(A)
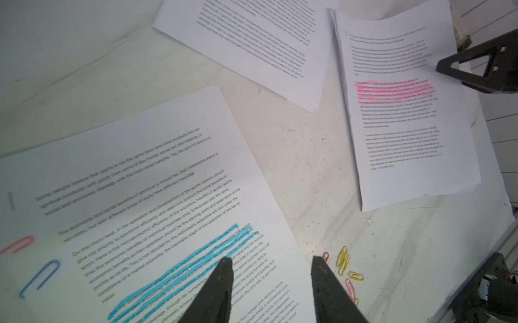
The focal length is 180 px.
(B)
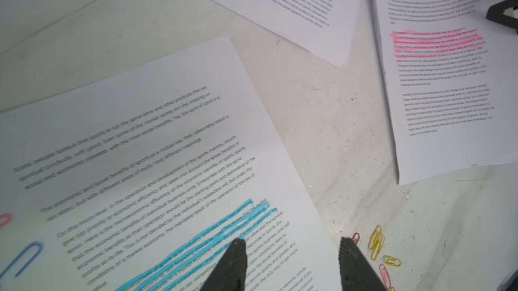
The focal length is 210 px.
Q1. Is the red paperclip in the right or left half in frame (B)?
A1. right

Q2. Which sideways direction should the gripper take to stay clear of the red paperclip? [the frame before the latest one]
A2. left

